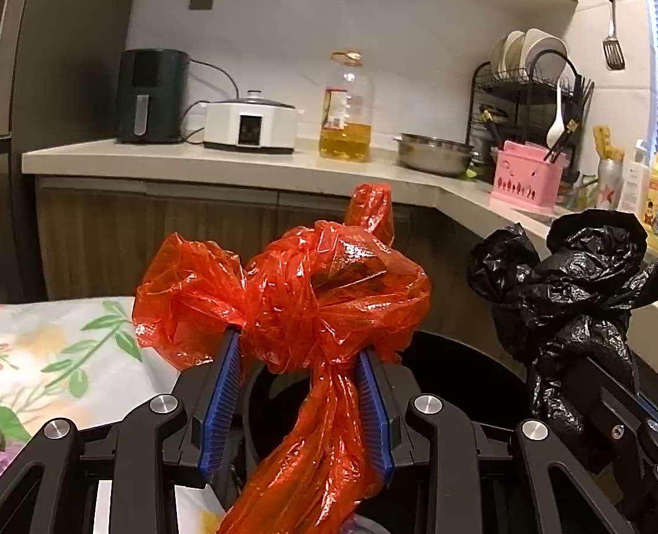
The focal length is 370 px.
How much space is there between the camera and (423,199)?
0.755 metres

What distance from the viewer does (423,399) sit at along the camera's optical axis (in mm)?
81

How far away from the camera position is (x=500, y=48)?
3.129 ft

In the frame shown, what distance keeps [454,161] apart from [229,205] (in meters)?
0.720

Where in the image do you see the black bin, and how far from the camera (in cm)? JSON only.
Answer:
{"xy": [469, 364], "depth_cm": 30.8}

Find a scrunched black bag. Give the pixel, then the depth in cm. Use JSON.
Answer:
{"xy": [571, 286], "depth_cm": 13.1}

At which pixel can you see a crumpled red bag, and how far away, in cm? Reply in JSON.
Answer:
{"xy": [302, 322], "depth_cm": 10.8}

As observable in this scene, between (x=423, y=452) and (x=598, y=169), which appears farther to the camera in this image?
(x=598, y=169)

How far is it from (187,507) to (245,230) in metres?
0.623

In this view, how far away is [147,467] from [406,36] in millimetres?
1430

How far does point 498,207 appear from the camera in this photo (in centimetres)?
61.0

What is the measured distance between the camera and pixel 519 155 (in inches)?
27.34

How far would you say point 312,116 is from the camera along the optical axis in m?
1.201

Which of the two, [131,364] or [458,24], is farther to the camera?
[458,24]

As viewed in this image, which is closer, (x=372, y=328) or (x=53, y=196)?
(x=372, y=328)

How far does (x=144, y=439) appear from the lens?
62mm

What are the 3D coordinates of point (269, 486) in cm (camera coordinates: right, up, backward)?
(-1.6, -6.5, -9.3)

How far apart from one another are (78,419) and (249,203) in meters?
0.577

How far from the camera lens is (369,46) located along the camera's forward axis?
3.728 ft

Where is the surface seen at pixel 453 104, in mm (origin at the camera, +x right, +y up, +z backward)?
(489, 610, -1244)
